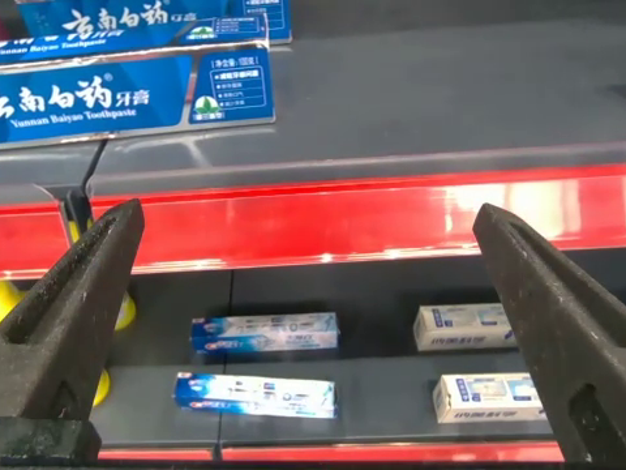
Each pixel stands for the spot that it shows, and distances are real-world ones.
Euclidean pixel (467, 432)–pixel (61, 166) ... 53.3 cm
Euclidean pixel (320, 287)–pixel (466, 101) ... 46.8 cm
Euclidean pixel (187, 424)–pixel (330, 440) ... 18.5 cm
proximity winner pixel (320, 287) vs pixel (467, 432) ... Pixel (467, 432)
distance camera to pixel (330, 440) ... 52.6 cm
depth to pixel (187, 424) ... 53.4 cm
